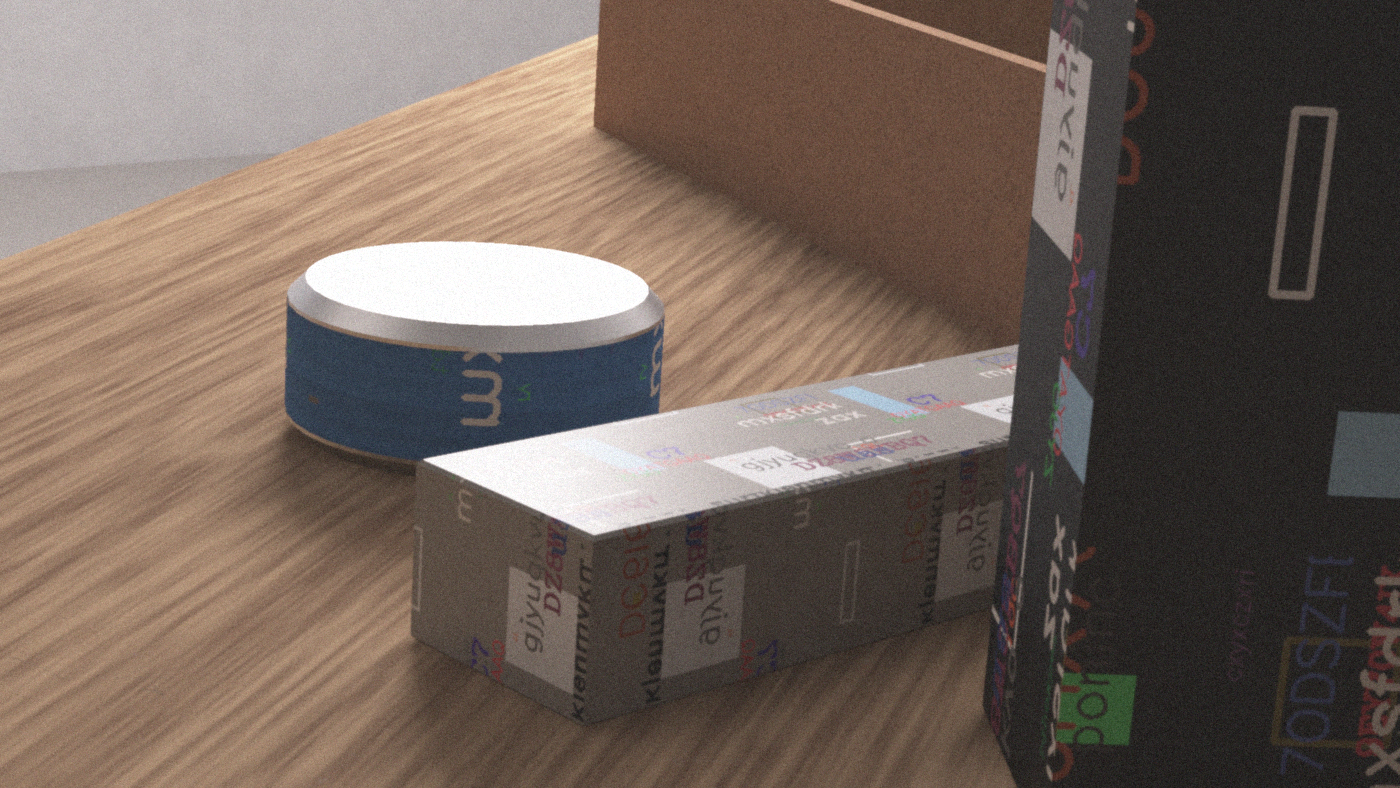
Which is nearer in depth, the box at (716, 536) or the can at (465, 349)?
The box
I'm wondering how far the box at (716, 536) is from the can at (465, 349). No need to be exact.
12 centimetres
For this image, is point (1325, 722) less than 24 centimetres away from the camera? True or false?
False
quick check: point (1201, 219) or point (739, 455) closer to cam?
Point (1201, 219)
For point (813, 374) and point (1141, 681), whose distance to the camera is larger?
Point (813, 374)
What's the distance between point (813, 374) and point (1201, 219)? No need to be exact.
29 centimetres
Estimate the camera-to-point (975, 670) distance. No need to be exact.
47 centimetres
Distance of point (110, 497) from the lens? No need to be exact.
54 centimetres
